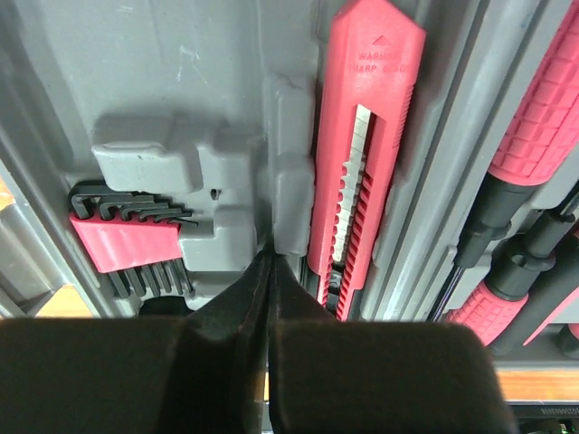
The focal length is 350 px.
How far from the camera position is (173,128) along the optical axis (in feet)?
0.345

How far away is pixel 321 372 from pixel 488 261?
0.429ft

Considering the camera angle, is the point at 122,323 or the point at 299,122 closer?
the point at 122,323

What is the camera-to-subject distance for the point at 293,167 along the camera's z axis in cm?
10.9

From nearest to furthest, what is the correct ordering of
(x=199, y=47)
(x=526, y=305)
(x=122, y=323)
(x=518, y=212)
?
(x=122, y=323)
(x=199, y=47)
(x=518, y=212)
(x=526, y=305)

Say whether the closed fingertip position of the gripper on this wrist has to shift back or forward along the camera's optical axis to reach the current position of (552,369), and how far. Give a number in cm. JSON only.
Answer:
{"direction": "forward", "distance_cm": 4.0}

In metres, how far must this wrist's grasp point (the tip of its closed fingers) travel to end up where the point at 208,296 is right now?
0.031

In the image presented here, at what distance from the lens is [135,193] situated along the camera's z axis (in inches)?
4.51

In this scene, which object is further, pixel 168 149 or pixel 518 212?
pixel 518 212

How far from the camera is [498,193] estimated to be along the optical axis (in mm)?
108

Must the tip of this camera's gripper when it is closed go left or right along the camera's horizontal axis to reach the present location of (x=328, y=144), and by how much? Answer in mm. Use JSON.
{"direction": "right", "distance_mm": 18}

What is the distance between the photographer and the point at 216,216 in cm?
12.2

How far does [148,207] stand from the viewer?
118 mm

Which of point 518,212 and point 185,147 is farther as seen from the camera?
point 518,212

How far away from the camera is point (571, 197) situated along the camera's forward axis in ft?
0.372

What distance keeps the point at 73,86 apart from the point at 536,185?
0.457ft

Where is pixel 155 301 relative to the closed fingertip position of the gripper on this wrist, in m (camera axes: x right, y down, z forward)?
(-0.052, 0.019, 0.007)

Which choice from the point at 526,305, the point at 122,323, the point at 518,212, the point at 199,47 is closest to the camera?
the point at 122,323

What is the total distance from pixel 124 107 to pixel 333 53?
64 millimetres

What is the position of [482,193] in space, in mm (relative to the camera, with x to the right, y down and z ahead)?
(62, -7, 111)

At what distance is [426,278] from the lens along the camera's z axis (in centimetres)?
13.4

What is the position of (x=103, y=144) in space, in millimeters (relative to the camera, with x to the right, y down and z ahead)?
(-51, -20, 97)

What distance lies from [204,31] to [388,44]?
0.047m

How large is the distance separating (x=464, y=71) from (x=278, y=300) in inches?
2.77

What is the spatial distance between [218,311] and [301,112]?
0.195 ft

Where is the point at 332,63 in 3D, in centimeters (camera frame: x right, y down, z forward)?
(1.1, -3.6, 8.3)

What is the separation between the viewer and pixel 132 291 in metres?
0.150
